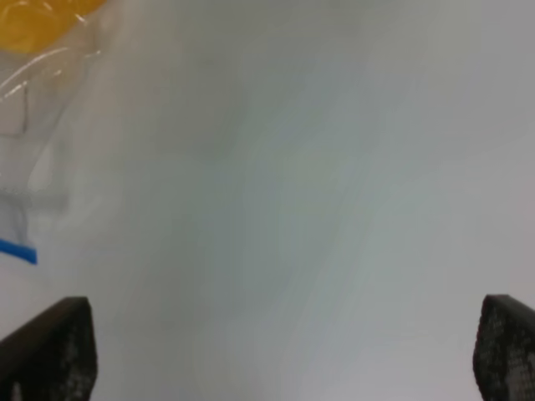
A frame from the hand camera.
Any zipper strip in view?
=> yes
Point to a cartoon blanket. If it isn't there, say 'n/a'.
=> n/a
